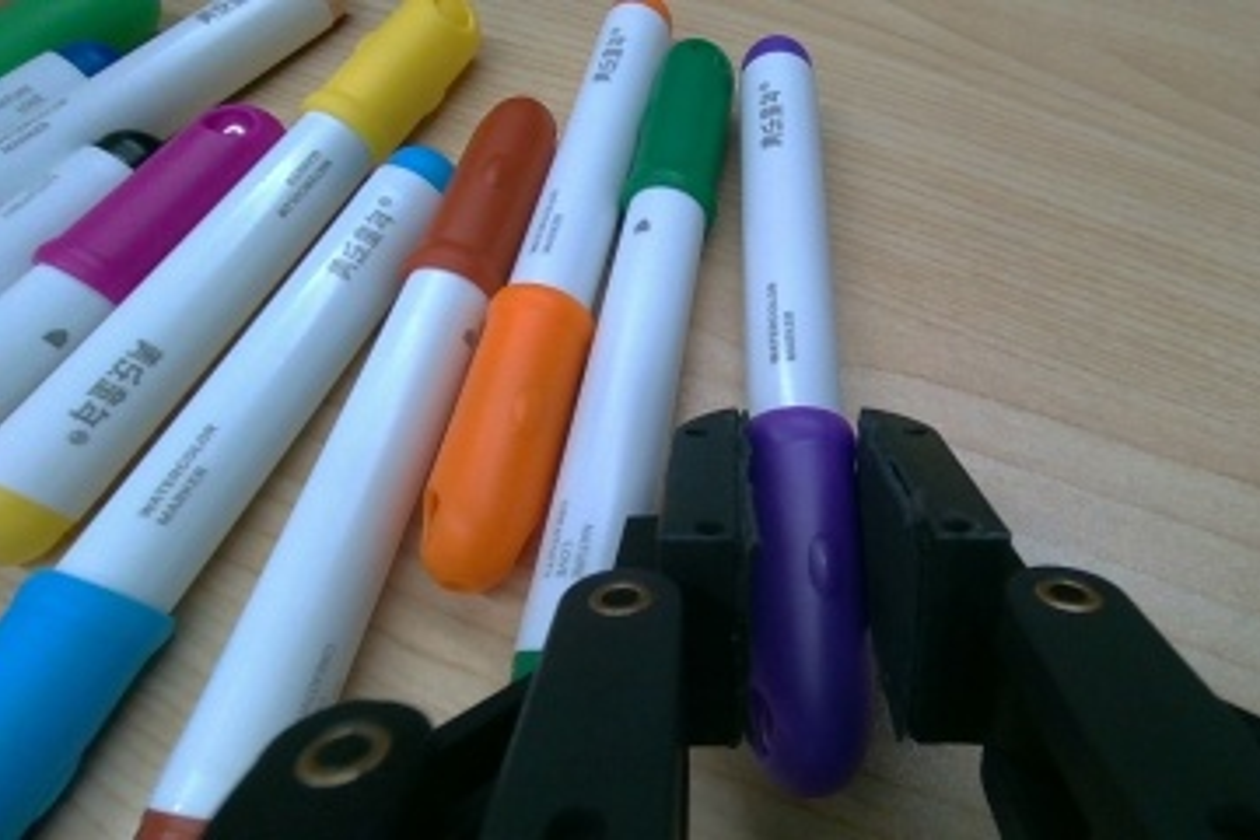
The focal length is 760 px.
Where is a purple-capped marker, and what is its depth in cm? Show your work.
Pixel: (96, 260)
Endpoints: (83, 218), (142, 277)
Span in pixels = √((142 - 83)² + (277 - 218)²) = 83 px
True span ≈ 1.4 cm
Distance = focal length · true span / span in pixels = 760 · 1.4 / 83 = 12.8 cm
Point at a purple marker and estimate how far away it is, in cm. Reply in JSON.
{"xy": [806, 638], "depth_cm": 8.0}
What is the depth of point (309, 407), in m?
0.119
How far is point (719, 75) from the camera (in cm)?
15.5
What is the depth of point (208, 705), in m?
0.093
